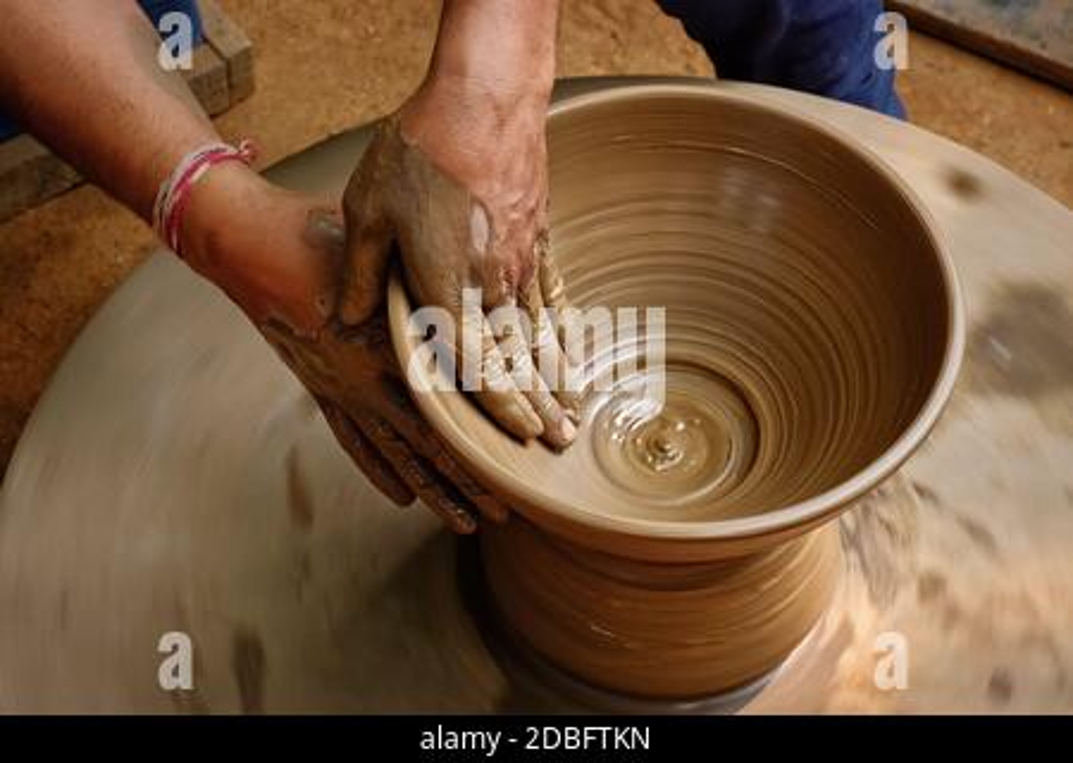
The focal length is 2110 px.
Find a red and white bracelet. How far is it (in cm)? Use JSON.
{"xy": [187, 182], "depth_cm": 111.5}
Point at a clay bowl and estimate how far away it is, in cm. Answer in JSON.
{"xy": [742, 387], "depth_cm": 114.4}
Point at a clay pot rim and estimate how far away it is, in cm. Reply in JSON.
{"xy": [740, 525], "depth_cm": 91.6}
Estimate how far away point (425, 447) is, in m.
1.06
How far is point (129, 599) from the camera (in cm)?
109.0
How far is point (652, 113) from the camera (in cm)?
107.3
